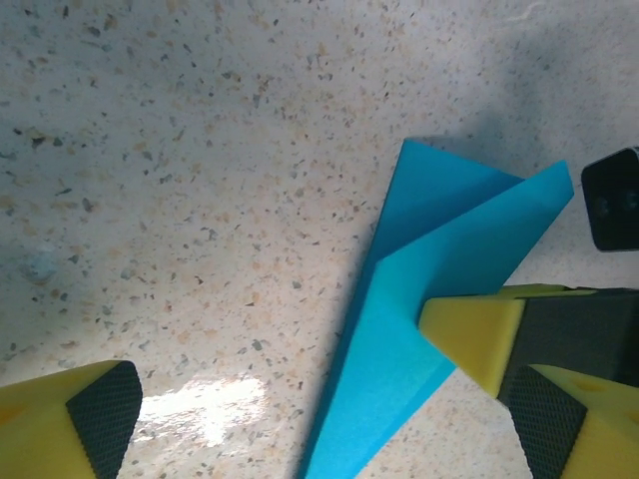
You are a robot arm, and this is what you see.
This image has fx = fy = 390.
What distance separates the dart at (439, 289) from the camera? ~16.8 centimetres
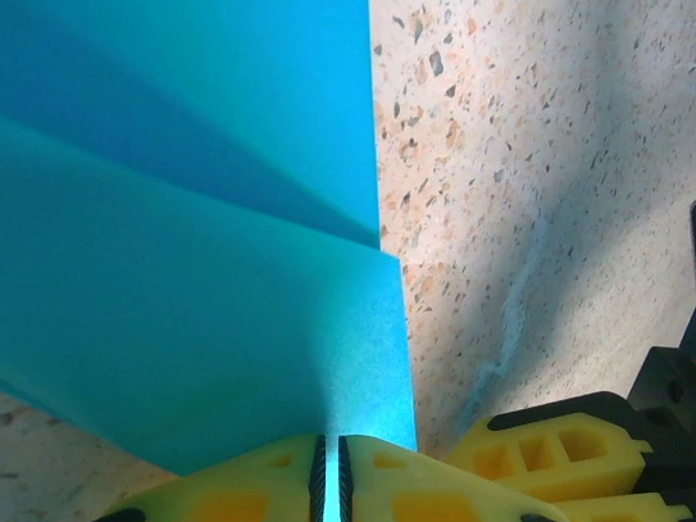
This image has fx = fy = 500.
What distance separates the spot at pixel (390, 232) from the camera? ~9.9 centimetres
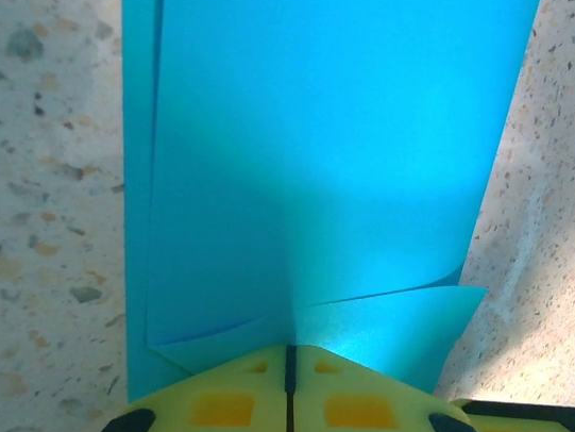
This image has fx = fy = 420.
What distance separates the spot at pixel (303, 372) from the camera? ~7.5 centimetres
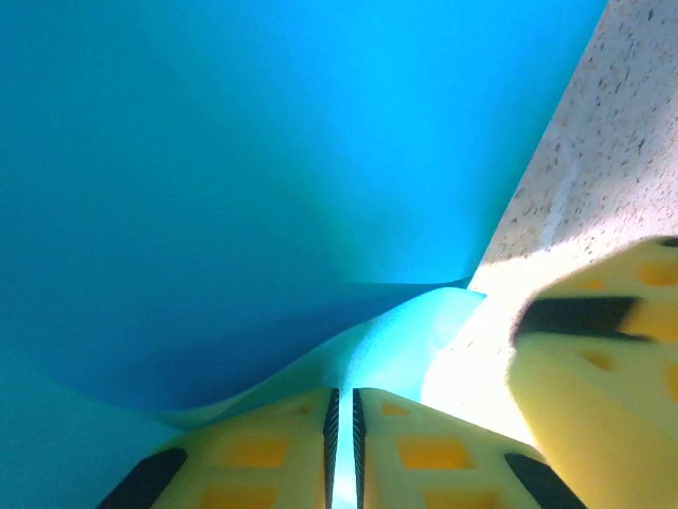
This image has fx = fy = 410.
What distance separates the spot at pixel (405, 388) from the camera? ~10.9 centimetres
